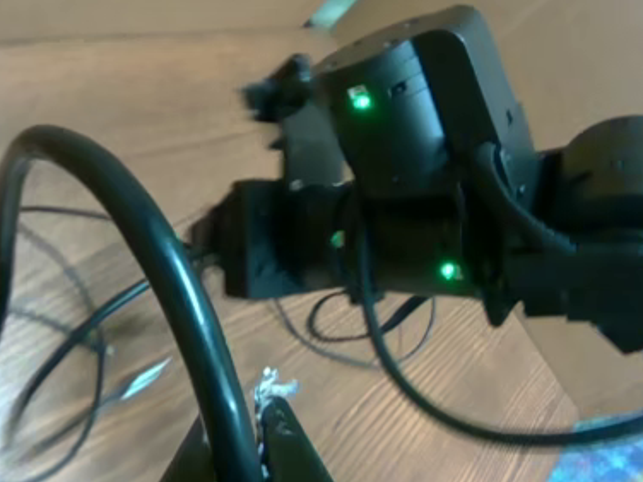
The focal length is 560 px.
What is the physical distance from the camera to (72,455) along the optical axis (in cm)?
44.1

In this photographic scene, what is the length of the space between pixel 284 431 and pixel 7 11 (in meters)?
0.61

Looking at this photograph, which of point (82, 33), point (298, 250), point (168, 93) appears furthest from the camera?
point (168, 93)

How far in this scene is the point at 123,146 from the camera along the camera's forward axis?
61.4 cm

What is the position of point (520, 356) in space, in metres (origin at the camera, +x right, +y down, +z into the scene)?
(0.323, 0.189, 0.961)

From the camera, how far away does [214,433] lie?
2.77 inches

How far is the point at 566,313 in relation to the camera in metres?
0.22

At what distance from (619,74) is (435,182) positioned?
0.71m

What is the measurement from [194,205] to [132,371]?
21.4 centimetres

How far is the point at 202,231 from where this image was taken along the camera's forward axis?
354 mm

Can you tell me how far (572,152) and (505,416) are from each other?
0.70 meters

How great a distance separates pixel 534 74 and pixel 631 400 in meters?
0.54

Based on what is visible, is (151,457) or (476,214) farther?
(151,457)

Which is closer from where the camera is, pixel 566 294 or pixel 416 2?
pixel 566 294

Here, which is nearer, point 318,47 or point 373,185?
point 373,185

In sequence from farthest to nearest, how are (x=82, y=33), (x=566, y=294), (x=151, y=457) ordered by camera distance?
(x=82, y=33), (x=151, y=457), (x=566, y=294)

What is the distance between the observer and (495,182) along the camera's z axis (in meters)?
0.22

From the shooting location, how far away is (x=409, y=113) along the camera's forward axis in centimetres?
22.0

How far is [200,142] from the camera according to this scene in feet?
2.29

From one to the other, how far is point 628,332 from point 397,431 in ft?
1.70

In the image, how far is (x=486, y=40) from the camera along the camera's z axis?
22.3 centimetres

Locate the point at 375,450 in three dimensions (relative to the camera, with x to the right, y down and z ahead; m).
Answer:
(0.060, 0.243, 0.663)

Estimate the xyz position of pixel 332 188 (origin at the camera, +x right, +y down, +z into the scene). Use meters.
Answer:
(0.005, -0.028, 0.298)
